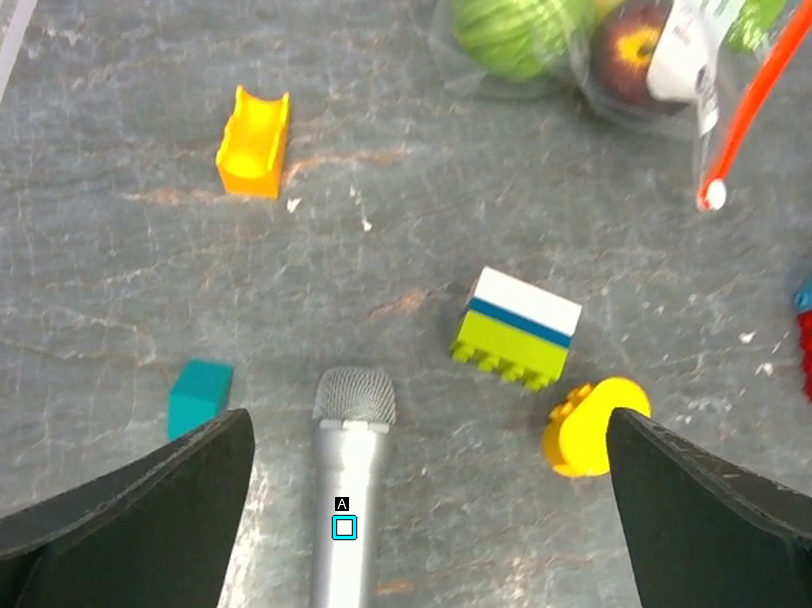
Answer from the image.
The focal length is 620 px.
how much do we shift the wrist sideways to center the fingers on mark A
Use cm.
4.5 left
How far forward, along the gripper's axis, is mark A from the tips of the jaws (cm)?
4.7
